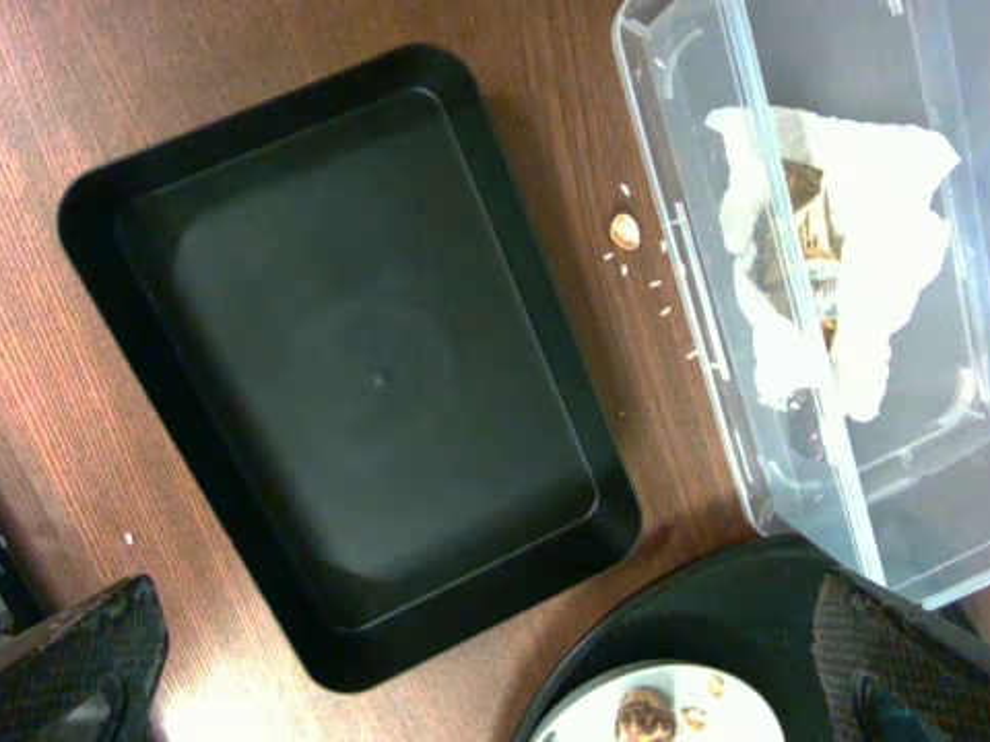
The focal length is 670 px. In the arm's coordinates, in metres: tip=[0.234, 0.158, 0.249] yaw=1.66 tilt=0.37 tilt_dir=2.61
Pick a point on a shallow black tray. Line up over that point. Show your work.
Shallow black tray: at (302, 248)
Spot straight below the gripper: (386, 359)
Gap right in the image ≈ -0.040 m
Gap up in the image ≈ 0.056 m
Image right, in the arm's axes = (cos(yaw), sin(yaw)) = (cos(1.66), sin(1.66)) = (-0.089, 0.996)
Image up, in the arm's axes = (-sin(yaw), cos(yaw)) = (-0.996, -0.089)
Move = gap right × image right + gap up × image up = -0.040 × (-0.089, 0.996) + 0.056 × (-0.996, -0.089) = (-0.052, -0.045) m
Goal = tip + move = (0.234, 0.158) + (-0.052, -0.045) = (0.182, 0.113) m
Distance to move = √((-0.052)² + (-0.045)²) = 0.069 m
Lined up before moving (within 0.02 m)? 0.069 ≥ 0.02, so no
